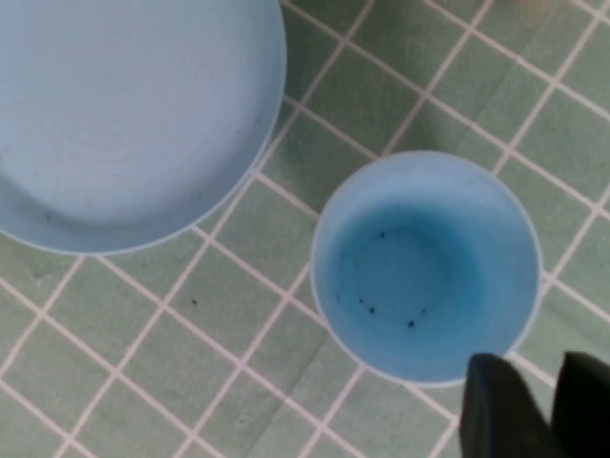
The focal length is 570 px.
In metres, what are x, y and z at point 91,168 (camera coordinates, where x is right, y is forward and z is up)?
(-0.110, 0.311, 0.036)

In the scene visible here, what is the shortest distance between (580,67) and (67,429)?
329 millimetres

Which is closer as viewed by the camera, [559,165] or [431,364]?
[431,364]

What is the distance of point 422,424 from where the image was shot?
0.949 ft

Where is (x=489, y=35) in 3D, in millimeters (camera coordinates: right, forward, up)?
(103, 313, 108)

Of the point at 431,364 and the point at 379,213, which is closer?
the point at 431,364

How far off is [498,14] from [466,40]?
22mm

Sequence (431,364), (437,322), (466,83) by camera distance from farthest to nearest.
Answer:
1. (466,83)
2. (437,322)
3. (431,364)

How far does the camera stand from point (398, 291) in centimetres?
29.3

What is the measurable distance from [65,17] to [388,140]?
0.621ft

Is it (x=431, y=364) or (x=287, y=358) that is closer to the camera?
(x=431, y=364)

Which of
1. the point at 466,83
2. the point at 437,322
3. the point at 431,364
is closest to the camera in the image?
the point at 431,364

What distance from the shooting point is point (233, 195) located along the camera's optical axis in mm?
308

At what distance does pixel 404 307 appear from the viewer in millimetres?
291

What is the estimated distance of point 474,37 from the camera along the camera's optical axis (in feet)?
1.028

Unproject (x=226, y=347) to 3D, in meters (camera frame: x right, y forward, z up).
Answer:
(-0.037, 0.298, -0.058)

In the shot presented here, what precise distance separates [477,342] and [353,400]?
85mm

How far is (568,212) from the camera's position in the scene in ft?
0.985

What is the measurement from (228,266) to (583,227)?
18.5 cm

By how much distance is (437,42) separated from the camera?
0.313 m

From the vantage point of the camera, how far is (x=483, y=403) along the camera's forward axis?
0.300 feet

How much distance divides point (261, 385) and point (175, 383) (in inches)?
1.74

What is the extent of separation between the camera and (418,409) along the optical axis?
11.42 inches
